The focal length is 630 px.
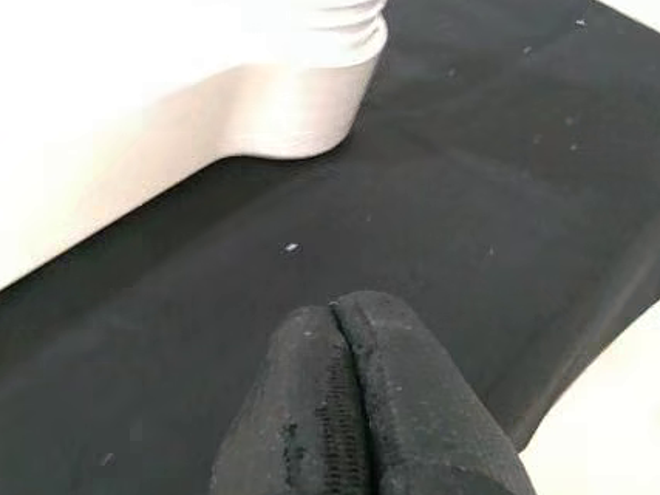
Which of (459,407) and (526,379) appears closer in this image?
(459,407)

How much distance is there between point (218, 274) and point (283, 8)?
0.311 feet

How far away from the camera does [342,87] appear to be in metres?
0.246

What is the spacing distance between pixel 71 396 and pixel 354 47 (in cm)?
15.3

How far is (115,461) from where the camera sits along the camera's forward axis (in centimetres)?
17.2

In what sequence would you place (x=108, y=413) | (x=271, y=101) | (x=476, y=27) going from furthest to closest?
(x=476, y=27), (x=271, y=101), (x=108, y=413)

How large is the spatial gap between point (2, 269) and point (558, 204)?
23.7cm

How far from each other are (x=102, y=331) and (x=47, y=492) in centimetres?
5.2

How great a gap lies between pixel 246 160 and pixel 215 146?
0.024 meters

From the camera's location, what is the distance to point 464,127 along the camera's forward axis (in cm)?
32.4

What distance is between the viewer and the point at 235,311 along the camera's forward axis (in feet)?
0.706

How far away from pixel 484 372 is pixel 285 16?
0.467ft

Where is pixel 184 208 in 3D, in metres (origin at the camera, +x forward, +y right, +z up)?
(0.240, -0.056, 0.015)

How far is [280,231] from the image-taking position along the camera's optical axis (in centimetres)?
24.4

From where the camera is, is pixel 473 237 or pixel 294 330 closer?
pixel 294 330

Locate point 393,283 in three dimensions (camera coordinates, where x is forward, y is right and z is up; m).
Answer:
(0.242, 0.024, -0.014)

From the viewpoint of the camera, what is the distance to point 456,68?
0.365m

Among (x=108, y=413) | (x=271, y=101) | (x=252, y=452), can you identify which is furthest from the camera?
(x=271, y=101)

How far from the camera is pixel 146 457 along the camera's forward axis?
175 mm

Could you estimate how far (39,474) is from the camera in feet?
0.539

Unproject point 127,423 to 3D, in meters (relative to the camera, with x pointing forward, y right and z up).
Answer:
(0.180, -0.059, -0.051)

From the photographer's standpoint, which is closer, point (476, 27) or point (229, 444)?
point (229, 444)

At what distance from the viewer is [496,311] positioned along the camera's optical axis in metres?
0.245
